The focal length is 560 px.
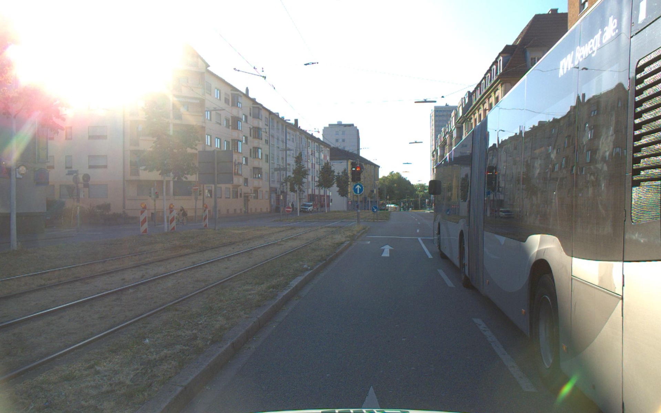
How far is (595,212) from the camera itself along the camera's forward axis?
371 centimetres

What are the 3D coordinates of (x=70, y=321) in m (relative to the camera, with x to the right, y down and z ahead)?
(-3.38, 1.44, 7.07)

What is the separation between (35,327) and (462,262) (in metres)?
7.69

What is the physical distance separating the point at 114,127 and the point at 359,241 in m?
40.1

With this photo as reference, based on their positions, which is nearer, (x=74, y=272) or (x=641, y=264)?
(x=641, y=264)

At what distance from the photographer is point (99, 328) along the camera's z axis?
6.73m

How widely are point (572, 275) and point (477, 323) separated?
326 cm

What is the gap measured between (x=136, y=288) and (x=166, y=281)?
807 millimetres

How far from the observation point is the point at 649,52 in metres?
2.94

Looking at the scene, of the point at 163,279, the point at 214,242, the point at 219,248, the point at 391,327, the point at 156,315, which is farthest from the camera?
the point at 214,242

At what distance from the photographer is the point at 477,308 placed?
8248 mm

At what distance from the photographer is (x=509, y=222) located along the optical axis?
660 cm

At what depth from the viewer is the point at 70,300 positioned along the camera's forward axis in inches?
340

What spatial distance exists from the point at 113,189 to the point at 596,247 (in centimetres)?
5671

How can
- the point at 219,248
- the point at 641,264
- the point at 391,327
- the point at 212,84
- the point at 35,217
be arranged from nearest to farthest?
1. the point at 641,264
2. the point at 391,327
3. the point at 219,248
4. the point at 35,217
5. the point at 212,84

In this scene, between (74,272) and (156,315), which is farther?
(74,272)

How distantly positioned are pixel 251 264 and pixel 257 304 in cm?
629

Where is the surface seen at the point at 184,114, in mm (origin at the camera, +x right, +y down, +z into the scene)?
(-15523, -8606, 56773)

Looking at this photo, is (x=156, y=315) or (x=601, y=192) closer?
(x=601, y=192)

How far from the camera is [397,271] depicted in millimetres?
12801

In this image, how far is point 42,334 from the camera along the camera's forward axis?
6459 millimetres

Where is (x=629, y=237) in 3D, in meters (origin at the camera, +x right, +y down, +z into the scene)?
(1.65, 0.18, 3.13)

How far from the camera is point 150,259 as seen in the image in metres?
15.2
